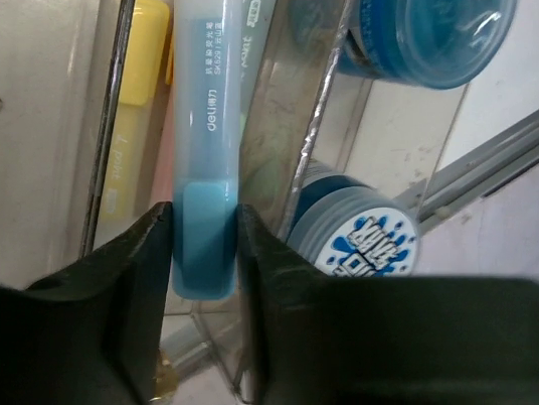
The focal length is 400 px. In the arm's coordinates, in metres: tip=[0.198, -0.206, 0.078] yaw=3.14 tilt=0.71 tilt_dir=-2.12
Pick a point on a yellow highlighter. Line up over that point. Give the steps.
Yellow highlighter: pixel (131, 104)
Spot straight below the gripper: (204, 212)
Offset right in the image ≈ -0.017 m
Offset up in the image ≈ 0.037 m
Image right, in the arm's axes = (cos(yaw), sin(yaw)) = (cos(3.14), sin(3.14)) = (-1.000, 0.002)
Image up, in the arm's axes = (-sin(yaw), cos(yaw)) = (-0.002, -1.000)
Move = offset right × image right + offset up × image up = -0.017 × (-1.000, 0.002) + 0.037 × (-0.002, -1.000) = (0.017, -0.037) m
New position = tip + move = (0.198, -0.206) + (0.017, -0.037) = (0.215, -0.243) m
Length of the move = √(0.017² + (-0.037)²) = 0.041 m
Lined up already (within 0.02 m)? 0.041 ≥ 0.02, so no
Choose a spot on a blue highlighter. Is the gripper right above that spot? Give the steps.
Blue highlighter: pixel (204, 104)
Spot straight below the gripper: (204, 212)
Offset right in the image ≈ -0.001 m
Offset up in the image ≈ 0.042 m
Image right, in the arm's axes = (cos(yaw), sin(yaw)) = (cos(3.14), sin(3.14)) = (-1.000, 0.002)
Image up, in the arm's axes = (-sin(yaw), cos(yaw)) = (-0.002, -1.000)
Move = offset right × image right + offset up × image up = -0.001 × (-1.000, 0.002) + 0.042 × (-0.002, -1.000) = (0.001, -0.042) m
New position = tip + move = (0.198, -0.206) + (0.001, -0.042) = (0.199, -0.248) m
Length of the move = √(0.001² + (-0.042)²) = 0.042 m
Lined up (within 0.02 m)? 0.042 ≥ 0.02, so no
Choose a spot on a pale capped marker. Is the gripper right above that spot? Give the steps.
Pale capped marker: pixel (251, 13)
Spot straight below the gripper: (204, 212)
Offset right in the image ≈ 0.042 m
Offset up in the image ≈ 0.075 m
Image right, in the arm's axes = (cos(yaw), sin(yaw)) = (cos(3.14), sin(3.14)) = (-1.000, 0.002)
Image up, in the arm's axes = (-sin(yaw), cos(yaw)) = (-0.002, -1.000)
Move = offset right × image right + offset up × image up = 0.042 × (-1.000, 0.002) + 0.075 × (-0.002, -1.000) = (-0.042, -0.075) m
New position = tip + move = (0.198, -0.206) + (-0.042, -0.075) = (0.156, -0.281) m
Length of the move = √((-0.042)² + (-0.075)²) = 0.086 m
Lined up (within 0.02 m)? 0.086 ≥ 0.02, so no
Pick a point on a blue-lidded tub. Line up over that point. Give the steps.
Blue-lidded tub: pixel (437, 3)
Spot straight below the gripper: (204, 212)
Offset right in the image ≈ 0.086 m
Offset up in the image ≈ 0.075 m
Image right, in the arm's axes = (cos(yaw), sin(yaw)) = (cos(3.14), sin(3.14)) = (-1.000, 0.002)
Image up, in the arm's axes = (-sin(yaw), cos(yaw)) = (-0.002, -1.000)
Move = offset right × image right + offset up × image up = 0.086 × (-1.000, 0.002) + 0.075 × (-0.002, -1.000) = (-0.086, -0.075) m
New position = tip + move = (0.198, -0.206) + (-0.086, -0.075) = (0.112, -0.281) m
Length of the move = √((-0.086)² + (-0.075)²) = 0.114 m
Lined up already (within 0.02 m)? 0.114 ≥ 0.02, so no
